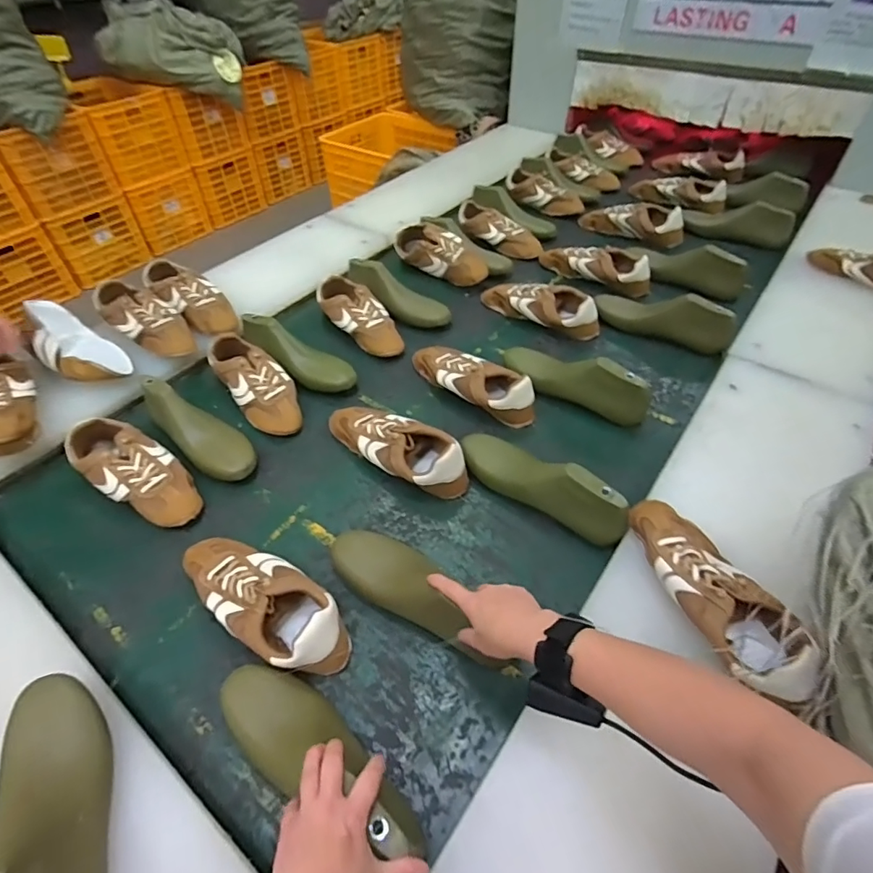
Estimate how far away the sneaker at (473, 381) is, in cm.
92.4
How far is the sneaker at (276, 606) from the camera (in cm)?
63.3
